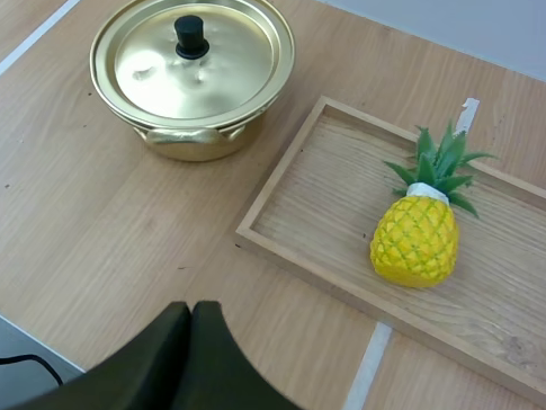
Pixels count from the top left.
What's the distance between the pot at (190, 58) and the tray at (307, 230), in cm? Round it.
Around 17 centimeters.
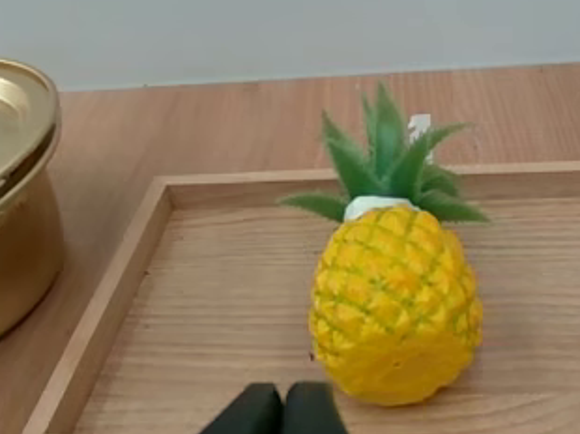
What's the distance between the point at (79, 45) and the yellow pineapple at (393, 303), in cm? Round it.
Around 36 centimeters.
